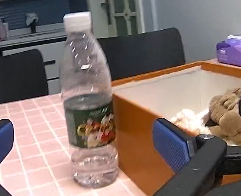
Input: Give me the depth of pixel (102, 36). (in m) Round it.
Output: About 2.21 metres
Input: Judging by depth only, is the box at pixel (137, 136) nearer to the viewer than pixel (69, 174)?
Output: Yes
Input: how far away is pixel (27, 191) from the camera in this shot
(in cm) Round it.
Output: About 36 centimetres
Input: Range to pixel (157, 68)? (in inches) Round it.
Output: About 38 inches
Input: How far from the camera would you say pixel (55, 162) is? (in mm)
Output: About 432 millimetres
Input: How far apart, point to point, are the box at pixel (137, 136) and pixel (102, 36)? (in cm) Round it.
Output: About 197 centimetres
